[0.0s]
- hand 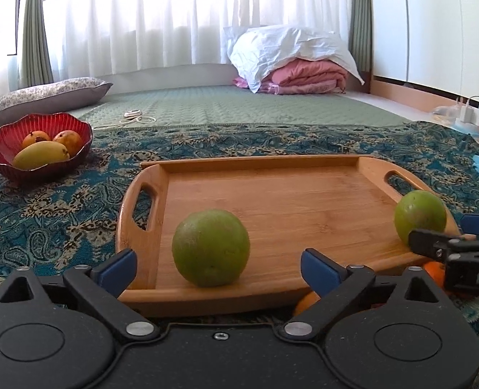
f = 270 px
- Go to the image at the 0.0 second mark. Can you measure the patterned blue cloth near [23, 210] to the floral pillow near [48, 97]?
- 104.7 centimeters
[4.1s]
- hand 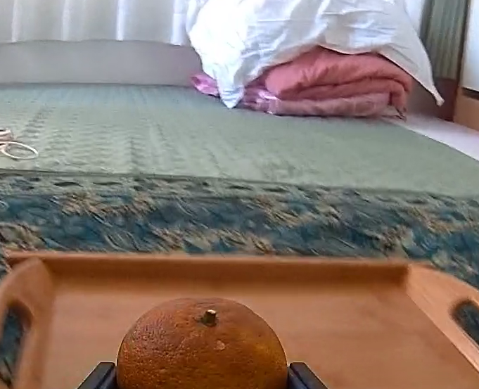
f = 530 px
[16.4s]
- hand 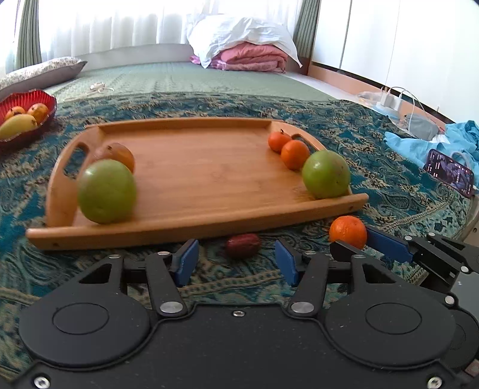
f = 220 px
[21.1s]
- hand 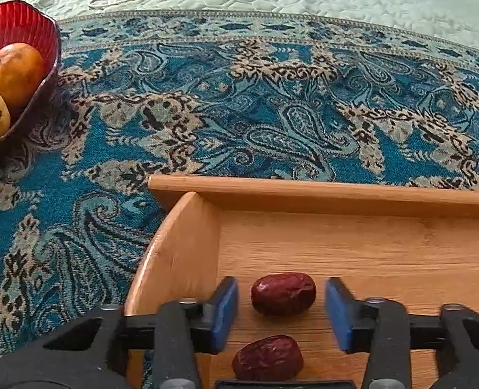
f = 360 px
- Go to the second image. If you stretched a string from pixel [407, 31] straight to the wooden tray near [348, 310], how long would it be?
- 138.2 centimeters
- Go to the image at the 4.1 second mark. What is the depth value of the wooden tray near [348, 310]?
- 41.1 centimeters
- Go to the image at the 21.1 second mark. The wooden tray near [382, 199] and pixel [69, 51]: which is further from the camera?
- pixel [69, 51]
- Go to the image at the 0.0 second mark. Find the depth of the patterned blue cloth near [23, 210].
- 29.2 centimeters
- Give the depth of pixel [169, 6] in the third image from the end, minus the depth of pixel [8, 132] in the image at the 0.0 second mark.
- 128.6 centimeters
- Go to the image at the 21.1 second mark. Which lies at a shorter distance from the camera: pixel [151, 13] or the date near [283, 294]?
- the date near [283, 294]
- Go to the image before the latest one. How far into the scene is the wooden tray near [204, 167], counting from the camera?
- 28.7 centimeters
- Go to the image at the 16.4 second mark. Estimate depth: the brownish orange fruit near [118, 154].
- 21.2 centimeters
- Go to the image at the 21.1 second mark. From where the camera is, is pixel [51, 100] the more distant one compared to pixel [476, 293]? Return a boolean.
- true
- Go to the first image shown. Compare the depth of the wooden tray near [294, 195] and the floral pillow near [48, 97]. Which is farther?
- the floral pillow
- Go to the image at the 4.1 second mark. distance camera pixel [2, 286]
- 31.3 centimeters
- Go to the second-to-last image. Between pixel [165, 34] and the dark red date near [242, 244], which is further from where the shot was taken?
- pixel [165, 34]
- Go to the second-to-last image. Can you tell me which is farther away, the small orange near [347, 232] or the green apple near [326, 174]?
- the green apple
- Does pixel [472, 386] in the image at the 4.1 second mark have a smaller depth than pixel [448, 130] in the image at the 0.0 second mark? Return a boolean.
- true
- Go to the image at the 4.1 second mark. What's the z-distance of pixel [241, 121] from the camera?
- 129.1 centimeters
